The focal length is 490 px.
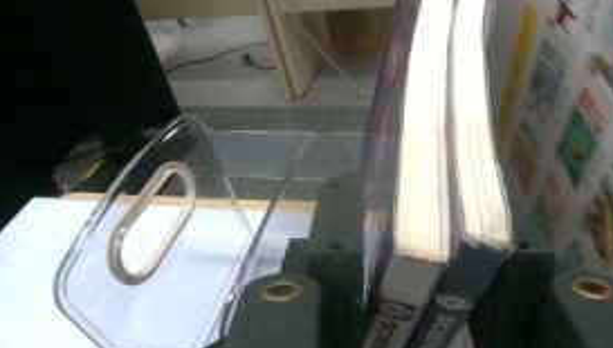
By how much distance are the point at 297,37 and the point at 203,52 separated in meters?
0.673

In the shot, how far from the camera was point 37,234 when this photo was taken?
19.76 inches

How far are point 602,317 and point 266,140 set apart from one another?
27.1 centimetres

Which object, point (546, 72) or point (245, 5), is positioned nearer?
point (546, 72)

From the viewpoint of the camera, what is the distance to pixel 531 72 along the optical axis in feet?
0.603

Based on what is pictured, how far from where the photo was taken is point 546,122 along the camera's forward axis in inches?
6.79

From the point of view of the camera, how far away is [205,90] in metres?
2.028

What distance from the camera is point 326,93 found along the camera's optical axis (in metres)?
1.815

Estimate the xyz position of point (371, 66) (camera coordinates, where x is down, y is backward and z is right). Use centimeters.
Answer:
(-42.1, -189.6, 25.8)

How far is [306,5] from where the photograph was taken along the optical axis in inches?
62.43

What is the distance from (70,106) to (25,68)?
190mm

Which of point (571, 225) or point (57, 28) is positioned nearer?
point (571, 225)

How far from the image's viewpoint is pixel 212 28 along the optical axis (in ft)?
8.111

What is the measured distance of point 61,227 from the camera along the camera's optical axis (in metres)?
0.501

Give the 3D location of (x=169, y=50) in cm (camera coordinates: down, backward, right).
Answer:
(-57.7, -237.6, -62.9)

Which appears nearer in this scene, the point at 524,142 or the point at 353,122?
the point at 524,142

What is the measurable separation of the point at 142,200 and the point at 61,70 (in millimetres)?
1373

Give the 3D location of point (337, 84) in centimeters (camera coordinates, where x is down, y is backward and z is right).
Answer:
(-33.8, -184.4, 12.3)

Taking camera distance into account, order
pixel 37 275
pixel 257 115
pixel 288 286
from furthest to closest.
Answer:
pixel 257 115 > pixel 37 275 > pixel 288 286

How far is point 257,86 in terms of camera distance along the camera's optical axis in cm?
195.9

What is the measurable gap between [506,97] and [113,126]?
1.539 m

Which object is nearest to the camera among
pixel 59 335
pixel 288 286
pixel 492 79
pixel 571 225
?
pixel 288 286

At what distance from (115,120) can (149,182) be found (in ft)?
4.555
